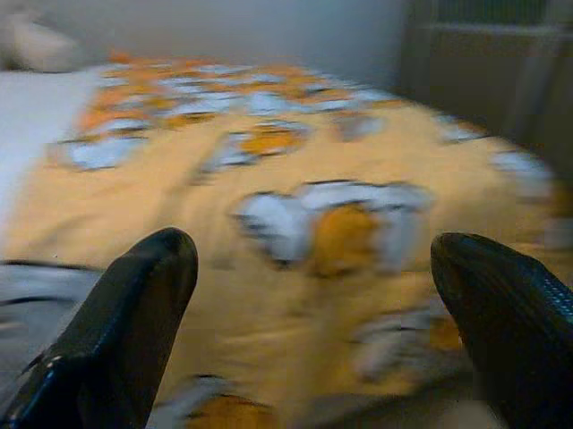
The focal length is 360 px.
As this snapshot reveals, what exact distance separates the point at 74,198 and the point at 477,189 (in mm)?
586

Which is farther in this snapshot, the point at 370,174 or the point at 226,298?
the point at 370,174

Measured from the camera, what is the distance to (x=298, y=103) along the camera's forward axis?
2.880 ft

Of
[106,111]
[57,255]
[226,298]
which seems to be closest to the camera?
[57,255]

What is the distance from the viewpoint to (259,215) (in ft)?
1.56

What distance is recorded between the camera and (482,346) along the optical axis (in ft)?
0.27

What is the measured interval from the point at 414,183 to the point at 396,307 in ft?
0.63

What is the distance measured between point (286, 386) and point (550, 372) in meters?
0.51

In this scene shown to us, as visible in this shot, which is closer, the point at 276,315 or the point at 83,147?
the point at 276,315

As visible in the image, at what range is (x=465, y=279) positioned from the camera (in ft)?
0.28

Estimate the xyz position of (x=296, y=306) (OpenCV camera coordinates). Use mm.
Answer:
(13, 125, 477)

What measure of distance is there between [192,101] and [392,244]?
612 millimetres

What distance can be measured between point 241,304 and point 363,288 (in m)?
0.19

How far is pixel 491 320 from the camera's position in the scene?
77 mm

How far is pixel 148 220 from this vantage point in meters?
0.41

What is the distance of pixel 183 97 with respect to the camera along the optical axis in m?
0.91

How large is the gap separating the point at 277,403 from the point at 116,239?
0.32 meters

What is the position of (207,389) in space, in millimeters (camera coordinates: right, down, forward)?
(-109, 243, 495)

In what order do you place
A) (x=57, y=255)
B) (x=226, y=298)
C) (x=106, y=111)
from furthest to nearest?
(x=106, y=111), (x=226, y=298), (x=57, y=255)

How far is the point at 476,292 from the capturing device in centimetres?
8.2

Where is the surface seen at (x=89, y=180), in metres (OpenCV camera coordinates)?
(-0.259, -0.040, 0.473)

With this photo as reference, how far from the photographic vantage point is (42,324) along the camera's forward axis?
38.2 centimetres

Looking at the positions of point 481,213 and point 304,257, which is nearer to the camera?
point 304,257
